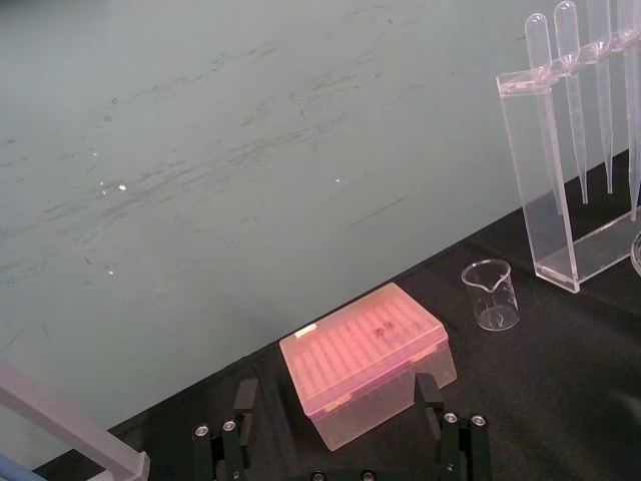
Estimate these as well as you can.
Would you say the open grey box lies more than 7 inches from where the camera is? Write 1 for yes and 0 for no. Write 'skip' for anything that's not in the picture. skip
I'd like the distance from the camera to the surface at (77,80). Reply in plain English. 20.7 inches, roughly.
